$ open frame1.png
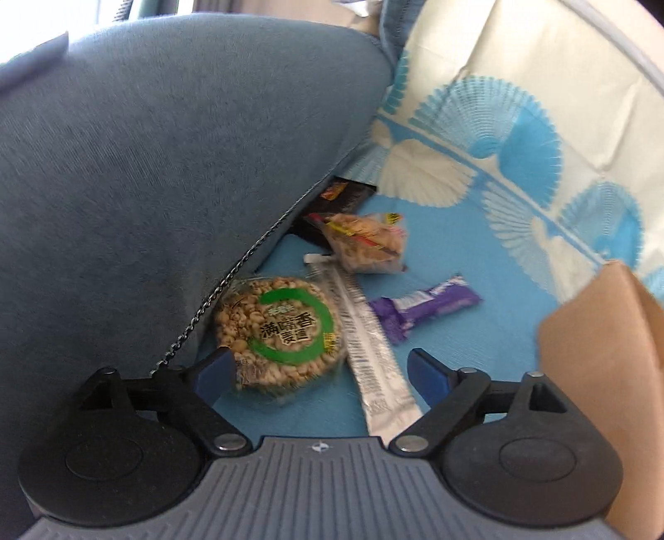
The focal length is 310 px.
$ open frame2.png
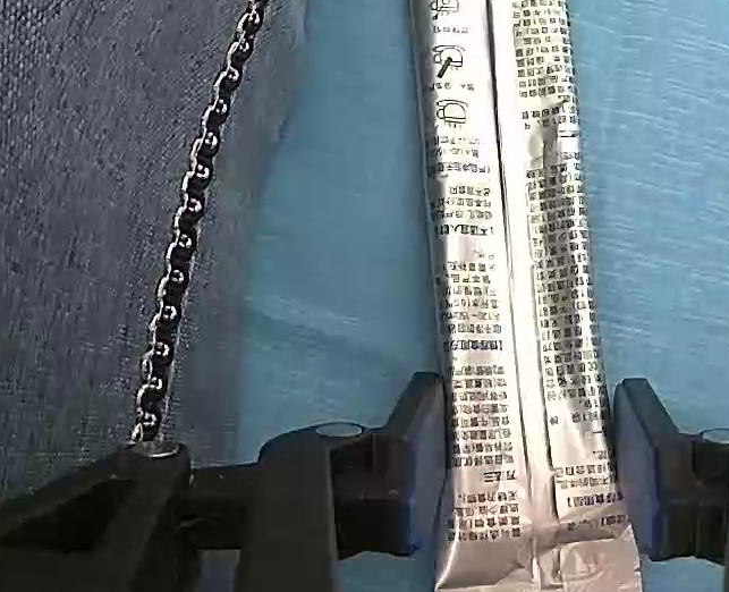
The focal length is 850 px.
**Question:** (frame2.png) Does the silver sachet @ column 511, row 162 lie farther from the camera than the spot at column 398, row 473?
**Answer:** yes

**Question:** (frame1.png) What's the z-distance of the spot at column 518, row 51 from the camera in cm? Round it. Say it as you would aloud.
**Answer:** thirty-one centimetres

